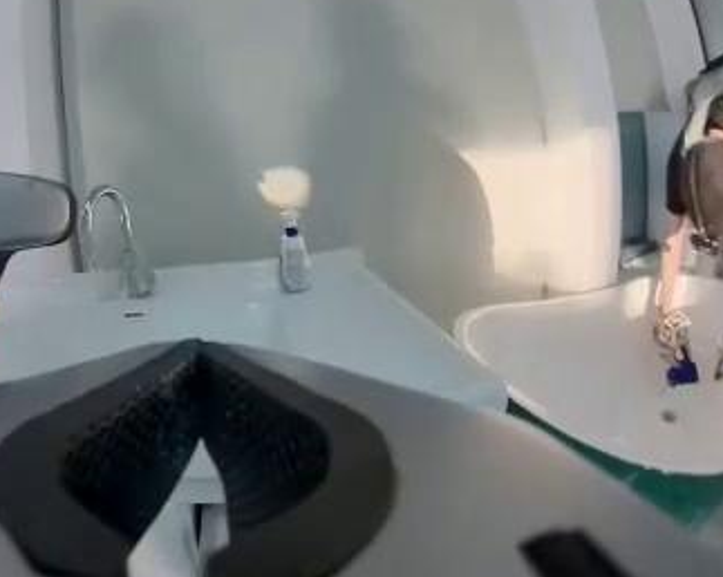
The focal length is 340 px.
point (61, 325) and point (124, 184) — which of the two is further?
point (124, 184)

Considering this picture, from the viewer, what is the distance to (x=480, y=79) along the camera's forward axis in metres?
0.909

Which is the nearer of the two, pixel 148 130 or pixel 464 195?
pixel 148 130

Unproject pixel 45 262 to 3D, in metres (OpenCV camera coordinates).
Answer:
(-0.687, -0.010, 0.546)

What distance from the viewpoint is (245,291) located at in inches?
26.09

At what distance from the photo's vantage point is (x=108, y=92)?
55.7 cm

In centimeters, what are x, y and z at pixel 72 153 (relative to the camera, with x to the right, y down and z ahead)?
(-68.9, -30.3, 57.1)

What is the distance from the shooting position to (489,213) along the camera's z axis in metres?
1.045

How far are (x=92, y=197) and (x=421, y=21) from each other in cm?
95.1

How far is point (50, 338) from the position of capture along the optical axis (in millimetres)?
434

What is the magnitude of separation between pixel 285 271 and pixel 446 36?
2.616 feet

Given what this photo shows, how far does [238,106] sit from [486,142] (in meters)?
0.717

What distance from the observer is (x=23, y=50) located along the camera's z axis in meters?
0.348

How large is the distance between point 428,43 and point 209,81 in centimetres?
61.9

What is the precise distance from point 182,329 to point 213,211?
1.150 ft

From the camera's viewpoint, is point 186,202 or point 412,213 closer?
point 186,202

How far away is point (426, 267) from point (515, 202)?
35.2 cm

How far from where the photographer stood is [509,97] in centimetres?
95.9

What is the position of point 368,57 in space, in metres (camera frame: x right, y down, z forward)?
(0.060, -0.583, 0.776)

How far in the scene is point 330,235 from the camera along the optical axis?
89.1 cm

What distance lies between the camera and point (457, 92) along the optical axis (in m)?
0.896
